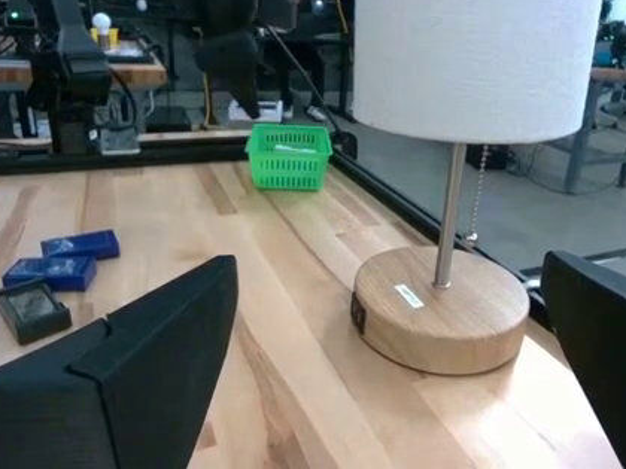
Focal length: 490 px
Input: From the tips of the fingers, how far forward along the approach axis is the blue box seen at (66,273)? Give it in centimetres. Just the number.
Output: 25.7
Input: From the tips of the fingers, how far forward along the approach axis is the lamp seen at (480,2)? Give it in centimetres. Just the number.
Output: 17.5
Input: lateral/vertical alignment correction for the lamp seen at (480,2)
Give it in centimetres. Just the number. Positive means right and up.
Output: 5.5, 6.4
Input: Which direction, left or right, aligns the end effector with the blue box seen at (66,273)?
Output: left
